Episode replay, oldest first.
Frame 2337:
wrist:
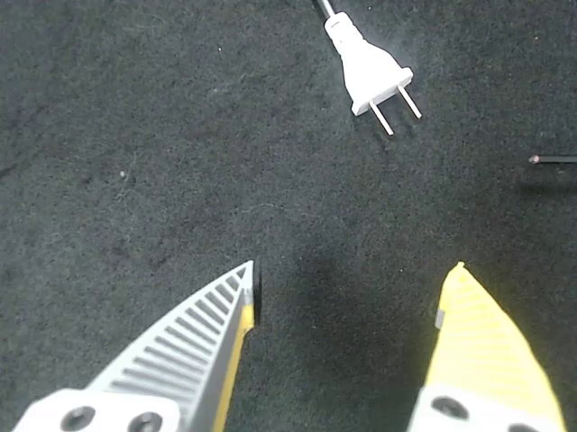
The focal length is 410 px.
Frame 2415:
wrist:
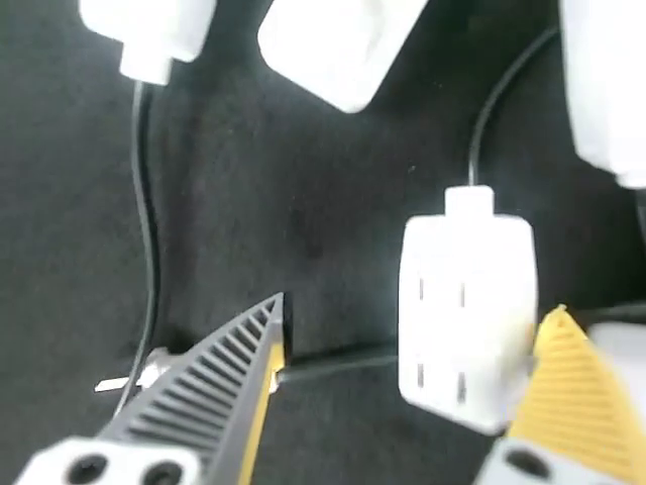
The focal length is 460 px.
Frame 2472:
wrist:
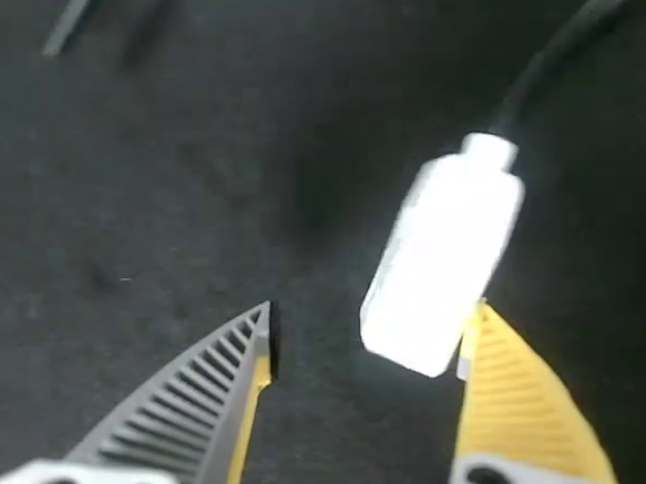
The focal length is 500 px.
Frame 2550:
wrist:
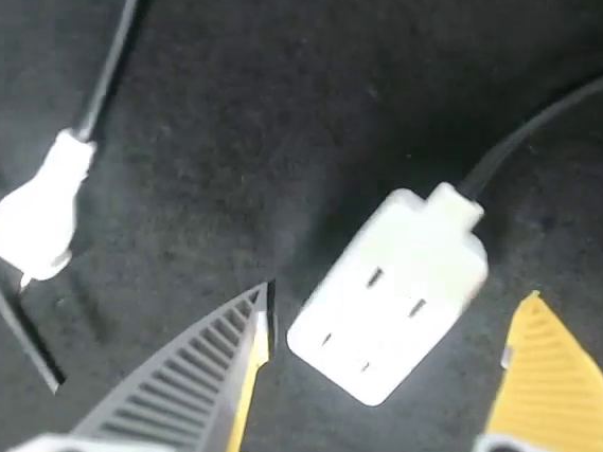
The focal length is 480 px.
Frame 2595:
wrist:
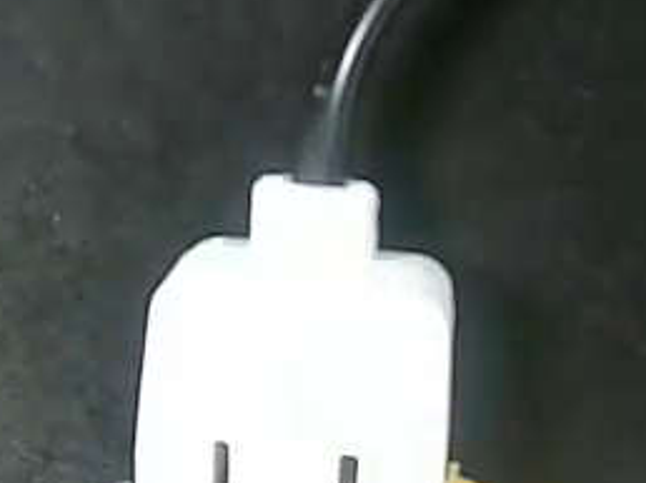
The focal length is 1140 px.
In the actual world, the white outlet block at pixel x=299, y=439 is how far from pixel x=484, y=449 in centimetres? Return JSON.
{"answer_cm": 3}
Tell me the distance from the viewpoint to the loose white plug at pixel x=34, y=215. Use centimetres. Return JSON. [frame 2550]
{"answer_cm": 14}
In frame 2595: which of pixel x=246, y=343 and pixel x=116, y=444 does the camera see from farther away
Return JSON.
{"answer": "pixel x=116, y=444"}
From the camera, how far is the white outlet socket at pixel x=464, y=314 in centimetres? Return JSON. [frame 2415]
{"answer_cm": 11}
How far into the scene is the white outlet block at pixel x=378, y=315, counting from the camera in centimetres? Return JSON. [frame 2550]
{"answer_cm": 12}
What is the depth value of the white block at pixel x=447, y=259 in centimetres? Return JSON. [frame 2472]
{"answer_cm": 11}
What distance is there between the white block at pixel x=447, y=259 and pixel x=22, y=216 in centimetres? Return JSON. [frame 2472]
{"answer_cm": 12}
